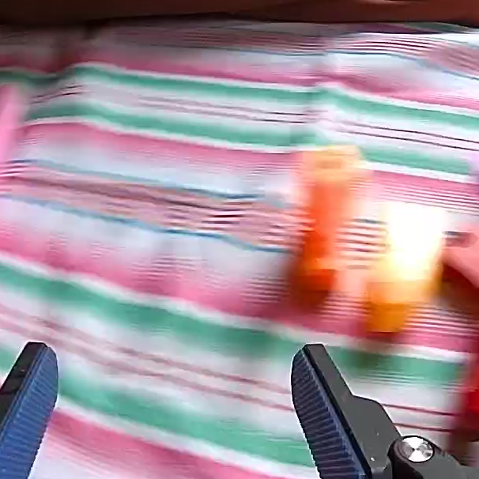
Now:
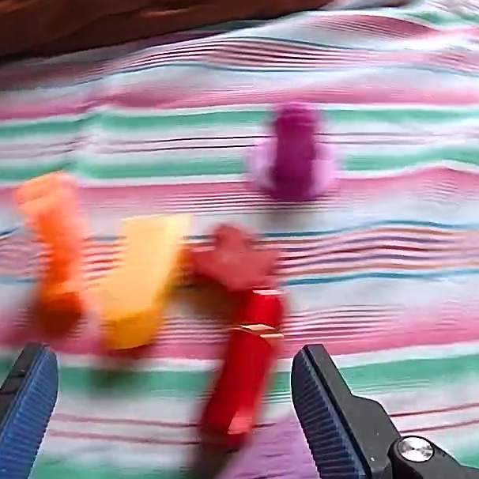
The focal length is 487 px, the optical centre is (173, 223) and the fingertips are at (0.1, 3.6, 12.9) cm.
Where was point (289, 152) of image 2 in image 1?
out of view
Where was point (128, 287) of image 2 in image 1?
[400, 273]
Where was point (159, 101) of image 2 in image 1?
[385, 89]
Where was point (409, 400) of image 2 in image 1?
out of view
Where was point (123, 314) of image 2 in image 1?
[391, 299]
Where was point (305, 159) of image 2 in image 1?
out of view
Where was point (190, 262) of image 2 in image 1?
[444, 256]
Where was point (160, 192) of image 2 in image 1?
[395, 180]
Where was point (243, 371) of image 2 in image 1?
out of view
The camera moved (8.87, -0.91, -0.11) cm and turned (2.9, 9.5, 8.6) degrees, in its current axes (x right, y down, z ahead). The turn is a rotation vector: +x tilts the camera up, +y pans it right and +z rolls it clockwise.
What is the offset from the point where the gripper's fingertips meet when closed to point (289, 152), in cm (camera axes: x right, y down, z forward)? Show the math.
Same point in image 1: out of view, so can't triangulate
Depth ≈ 25.6 cm
Right of the camera ≈ 6.3 cm
Down from the camera ≈ -3.8 cm
Offset = (right, down, depth) − fingertips = (6.3, -3.8, 25.6) − (0.1, 3.6, 12.9) = (6.2, -7.4, 12.7) cm
Between the fingers? no
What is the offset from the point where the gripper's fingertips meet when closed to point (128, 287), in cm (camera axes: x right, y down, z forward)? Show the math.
Same point in image 1: (400, 273)
Lens distortion: too large to triangulate
Depth ≈ 21.1 cm
Right of the camera = (x − centre x) × depth ÷ focal length = (128 − 173) × 21.1 ÷ 487 = -1.9 cm
Down from the camera = (y − centre y) × depth ÷ focal length = (287 − 223) × 21.1 ÷ 487 = 2.8 cm
Offset = (right, down, depth) − fingertips = (-1.9, 2.8, 21.1) − (0.1, 3.6, 12.9) = (-2.0, -0.8, 8.2) cm
Between the fingers? no
